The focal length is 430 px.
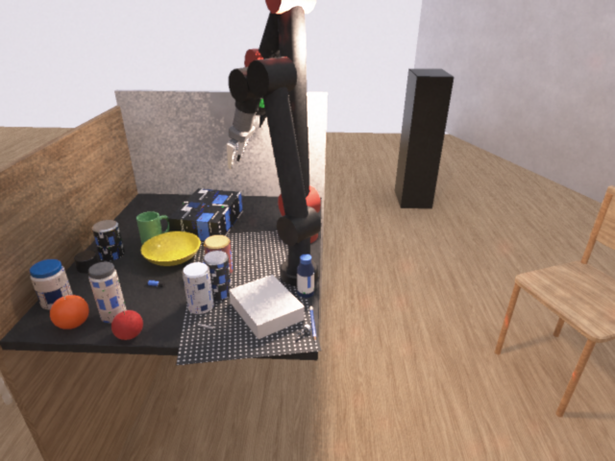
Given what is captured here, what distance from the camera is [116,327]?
3.244 ft

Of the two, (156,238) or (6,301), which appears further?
(156,238)

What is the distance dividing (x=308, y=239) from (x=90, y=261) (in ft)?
2.136

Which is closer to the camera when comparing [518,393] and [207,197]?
[207,197]

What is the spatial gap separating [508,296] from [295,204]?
1938mm

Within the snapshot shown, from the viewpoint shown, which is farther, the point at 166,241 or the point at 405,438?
the point at 405,438

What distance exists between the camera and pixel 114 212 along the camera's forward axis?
5.158 ft

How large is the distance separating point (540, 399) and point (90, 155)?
6.809 ft

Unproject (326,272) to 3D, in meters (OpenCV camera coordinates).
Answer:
(0.121, 0.270, 2.749)

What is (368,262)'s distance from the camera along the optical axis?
284.9 cm

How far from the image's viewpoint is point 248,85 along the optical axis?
1.072 metres

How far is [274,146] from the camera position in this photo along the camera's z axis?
3.543ft

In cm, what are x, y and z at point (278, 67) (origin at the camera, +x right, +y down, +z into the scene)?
(-6.9, -38.5, 100.7)

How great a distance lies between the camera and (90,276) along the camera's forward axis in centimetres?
100.6

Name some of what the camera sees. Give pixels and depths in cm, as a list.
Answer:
- jar (107, 290): 102.3 cm
- mug (151, 226): 134.8 cm
- can (198, 288): 106.1 cm

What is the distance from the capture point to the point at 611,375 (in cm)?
202.0

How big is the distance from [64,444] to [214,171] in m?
1.043

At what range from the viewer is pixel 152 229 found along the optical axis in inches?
53.32
